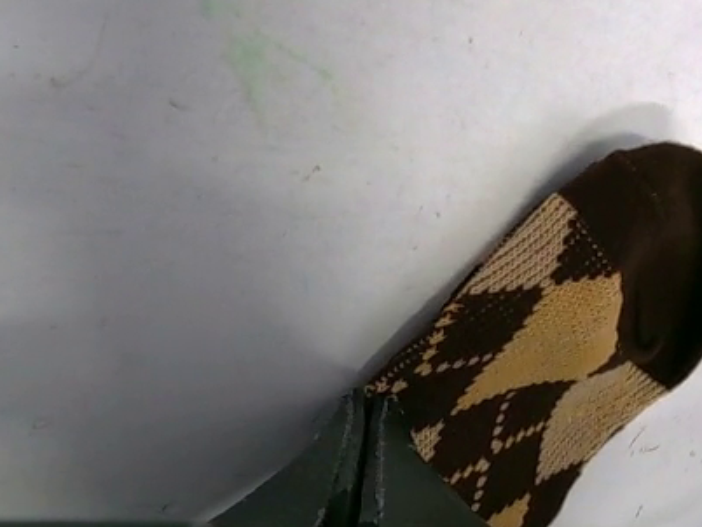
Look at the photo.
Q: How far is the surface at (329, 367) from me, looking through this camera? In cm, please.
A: 14.3cm.
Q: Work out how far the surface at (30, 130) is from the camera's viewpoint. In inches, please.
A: 3.8in.
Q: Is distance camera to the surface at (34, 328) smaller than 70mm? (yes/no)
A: No.
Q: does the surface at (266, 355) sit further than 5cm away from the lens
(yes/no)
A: Yes.
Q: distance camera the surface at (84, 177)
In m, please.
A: 0.103m.
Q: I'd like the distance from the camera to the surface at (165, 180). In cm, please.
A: 10.9cm.
